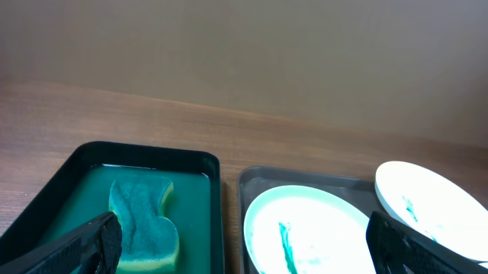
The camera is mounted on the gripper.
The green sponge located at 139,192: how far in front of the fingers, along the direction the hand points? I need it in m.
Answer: Roughly 0.15 m ahead of the tips.
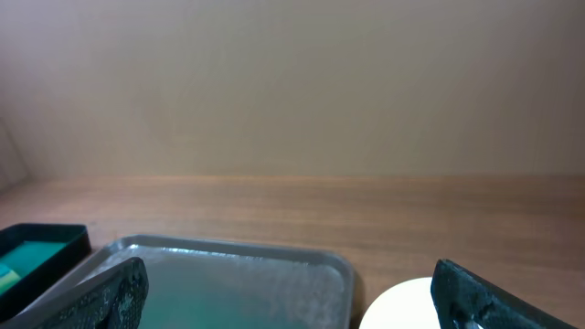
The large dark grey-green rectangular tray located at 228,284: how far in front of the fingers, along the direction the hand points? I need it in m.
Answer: Roughly 0.22 m ahead of the tips.
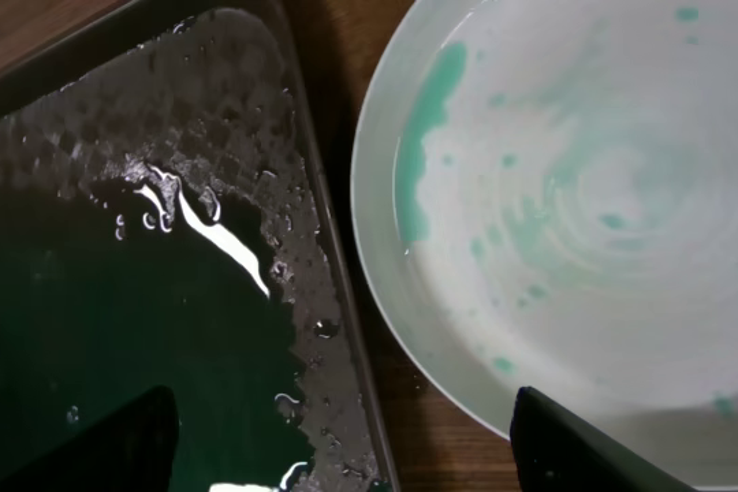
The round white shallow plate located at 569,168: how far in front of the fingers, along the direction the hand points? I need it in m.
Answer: Roughly 0.09 m ahead of the tips.
